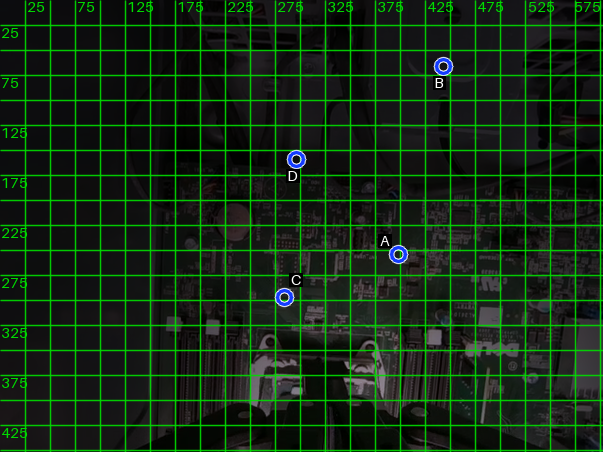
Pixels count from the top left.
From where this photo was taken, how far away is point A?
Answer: approx. 205 millimeters
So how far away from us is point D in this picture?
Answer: approx. 215 millimeters
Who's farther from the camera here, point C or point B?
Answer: point C
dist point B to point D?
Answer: approx. 110 millimeters
